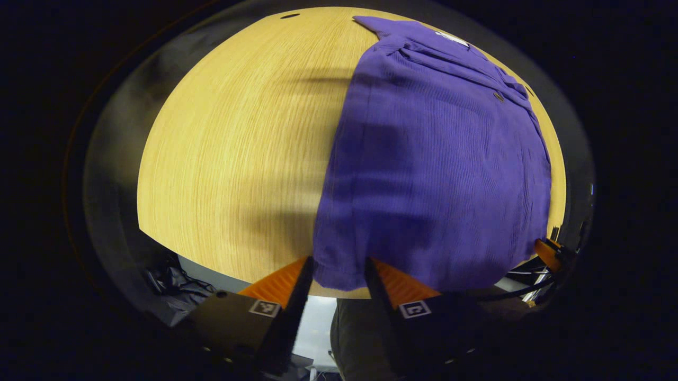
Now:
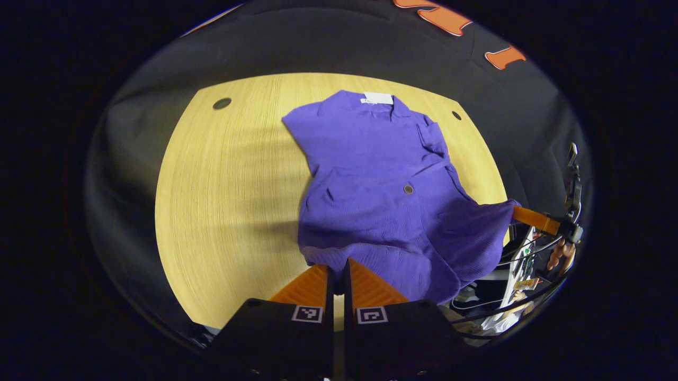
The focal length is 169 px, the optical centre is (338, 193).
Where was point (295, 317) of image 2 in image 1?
on the gripper
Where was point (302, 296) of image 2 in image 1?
on the gripper
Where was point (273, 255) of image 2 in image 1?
[293, 99]
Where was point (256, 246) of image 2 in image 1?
[273, 88]
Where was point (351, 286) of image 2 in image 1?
on the gripper
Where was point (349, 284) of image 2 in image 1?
on the gripper
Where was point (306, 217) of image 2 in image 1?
[367, 64]
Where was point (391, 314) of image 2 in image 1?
on the gripper
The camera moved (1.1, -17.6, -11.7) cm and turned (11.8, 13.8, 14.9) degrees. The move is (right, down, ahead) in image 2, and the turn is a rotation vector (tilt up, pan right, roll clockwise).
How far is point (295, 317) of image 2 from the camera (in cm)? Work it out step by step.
Match in image 1: it moves with the camera, so can't triangulate
Depth ≈ 5.9 cm
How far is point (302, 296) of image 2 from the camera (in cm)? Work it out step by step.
Match in image 1: it moves with the camera, so can't triangulate
Depth ≈ 8.4 cm
